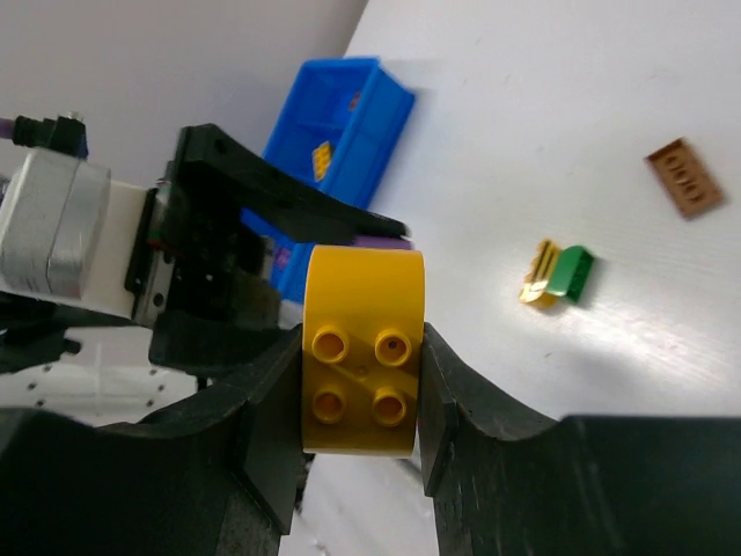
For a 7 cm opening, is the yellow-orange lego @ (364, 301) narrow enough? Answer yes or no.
Yes.
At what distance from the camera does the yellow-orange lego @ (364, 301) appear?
~4.8 in.
